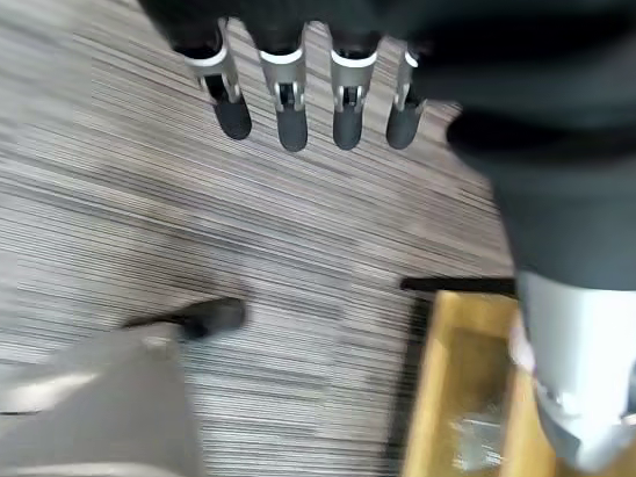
Guess how far the spot at pixel (481,288) is from the lens. Round it. Tell me briefly.
Approximately 52 centimeters.
From the camera's point of view, which is nearer: the spot at pixel (34,303) or the spot at pixel (438,355)? Tell me briefly.
The spot at pixel (34,303), by the look of it.
What's the z-distance of the spot at pixel (467,421) from the camera? Round it. Tell me briefly.
About 58 centimeters.
Estimate how far from the lens the spot at pixel (390,400) is. Round it. Answer in a sentence.
The spot at pixel (390,400) sits about 67 centimeters away.
What's the z-distance of the spot at pixel (219,9) from the camera? Round it. Answer in a sentence.
Its depth is about 8 centimeters.
